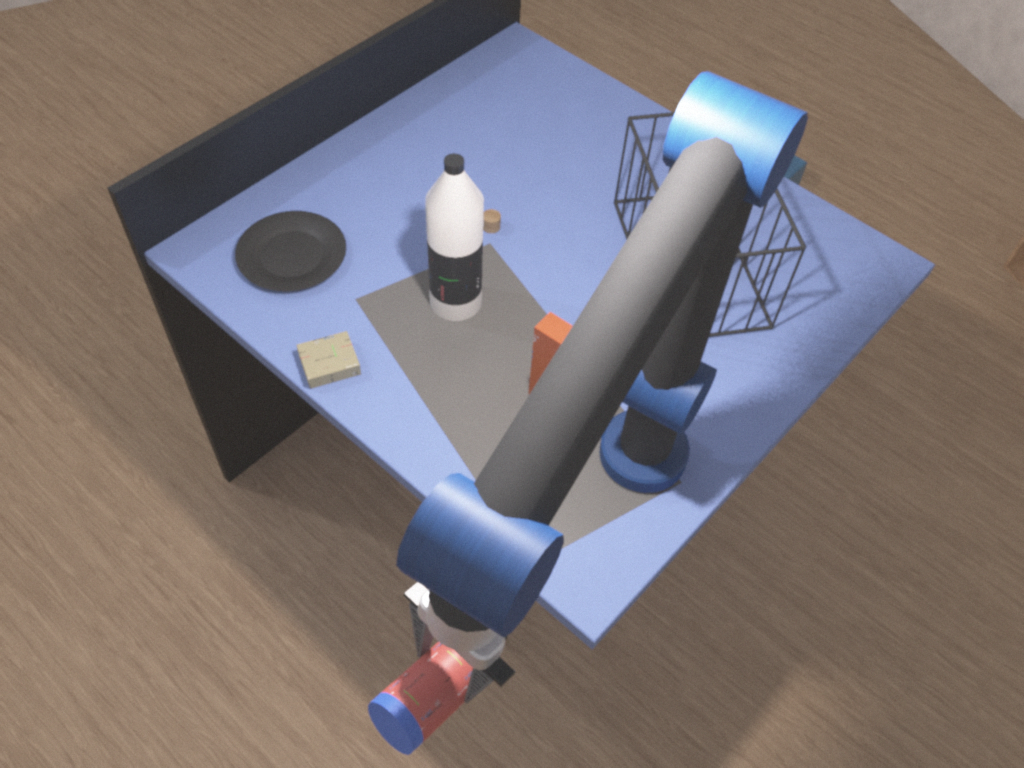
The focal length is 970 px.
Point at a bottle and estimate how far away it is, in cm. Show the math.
Location: (421, 698)
Edges: (401, 675), (445, 720)
Size in pixels = √((445 − 401)² + (720 − 675)²) = 63 px
Real size ≈ 6.3 cm
Distance = focal length × real size / size in pixels = 970 × 6.3 / 63 = 97.0 cm
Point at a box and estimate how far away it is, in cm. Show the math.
Location: (328, 359)
Edges: (303, 366), (354, 352)
Size in pixels = √((354 − 303)² + (366 − 352)²) = 53 px
Real size ≈ 8.3 cm
Distance = focal length × real size / size in pixels = 970 × 8.3 / 53 = 151.9 cm
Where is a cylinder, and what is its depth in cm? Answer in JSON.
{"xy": [491, 221], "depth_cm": 172.2}
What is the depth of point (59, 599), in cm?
213.6
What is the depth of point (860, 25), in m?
3.509
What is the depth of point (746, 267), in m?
1.708
